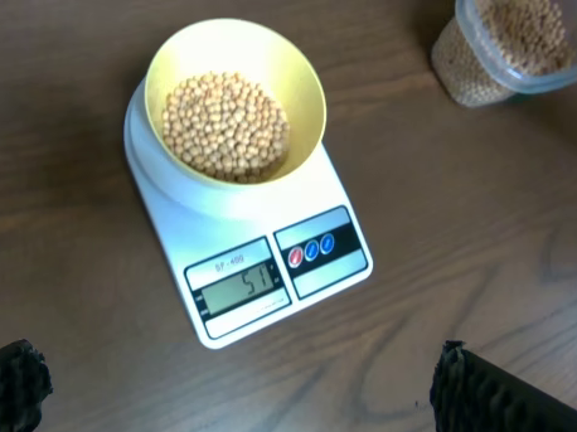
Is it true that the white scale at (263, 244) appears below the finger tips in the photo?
no
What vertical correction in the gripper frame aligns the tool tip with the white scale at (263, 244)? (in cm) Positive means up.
-7.5
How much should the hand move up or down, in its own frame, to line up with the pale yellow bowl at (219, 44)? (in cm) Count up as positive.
6.1
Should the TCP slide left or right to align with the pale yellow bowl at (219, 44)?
left
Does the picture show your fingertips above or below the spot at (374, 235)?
below
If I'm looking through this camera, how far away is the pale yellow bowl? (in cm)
28.7
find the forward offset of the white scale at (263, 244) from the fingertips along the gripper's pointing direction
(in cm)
19.9
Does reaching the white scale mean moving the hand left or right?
right
